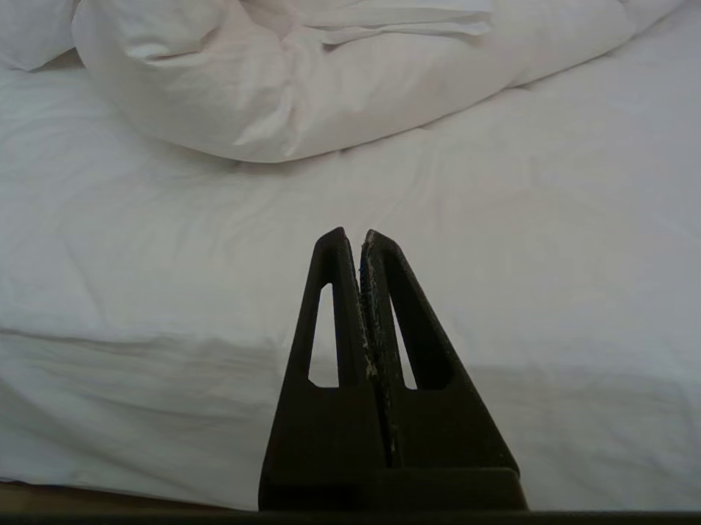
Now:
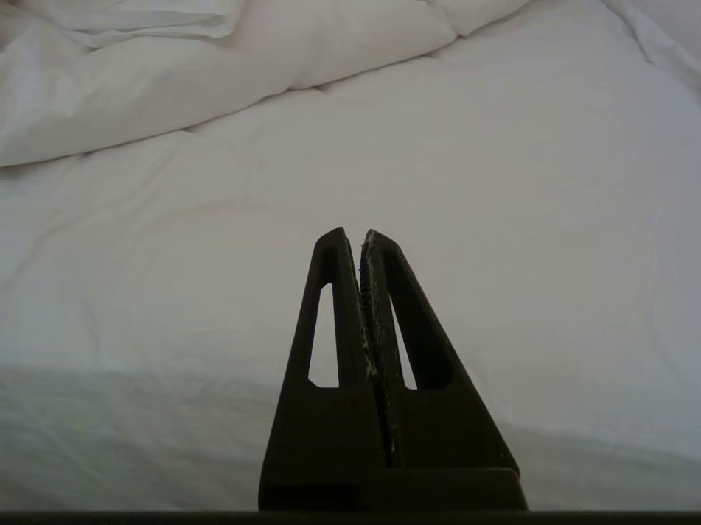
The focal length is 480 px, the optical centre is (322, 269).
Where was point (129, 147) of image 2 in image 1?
[384, 143]
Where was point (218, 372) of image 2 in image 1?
[605, 366]
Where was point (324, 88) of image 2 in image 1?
[528, 87]
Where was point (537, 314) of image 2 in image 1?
out of view
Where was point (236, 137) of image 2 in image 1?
[480, 134]
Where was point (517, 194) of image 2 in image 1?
out of view
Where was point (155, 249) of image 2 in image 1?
[481, 245]
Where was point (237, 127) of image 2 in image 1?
[475, 124]
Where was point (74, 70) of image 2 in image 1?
[349, 65]
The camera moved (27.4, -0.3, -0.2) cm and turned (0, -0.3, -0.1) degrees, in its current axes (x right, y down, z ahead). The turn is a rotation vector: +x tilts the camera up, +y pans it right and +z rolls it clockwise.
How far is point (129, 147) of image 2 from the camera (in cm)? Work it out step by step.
In image 1: (384, 143)
Lens distortion: small
With the camera's turn undone = (384, 143) rotated by (0, 0.3, 0.1) degrees = (387, 143)
Disparity in x = 387 - 129 = 258 px
Pixels from centre = 387 - 322 = 65 px
Depth = (focal length * move right - pixels from centre * move ahead) / disparity = (480 * 27.4 - 65 * (-0.2)) / 258 = (13152 - (-13)) / 258 = 13165 / 258 = 51.0 cm
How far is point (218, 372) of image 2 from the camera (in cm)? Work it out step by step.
In image 1: (605, 366)
Lens distortion: small
With the camera's turn undone = (605, 366) rotated by (0, 0.3, 0.1) degrees = (608, 367)
Disparity in x = 608 - 218 = 390 px
Pixels from centre = 608 - 322 = 286 px
Depth = (focal length * move right - pixels from centre * move ahead) / disparity = (480 * 27.4 - 286 * (-0.2)) / 390 = (13152 - (-57.2)) / 390 = 13209.2 / 390 = 33.9 cm
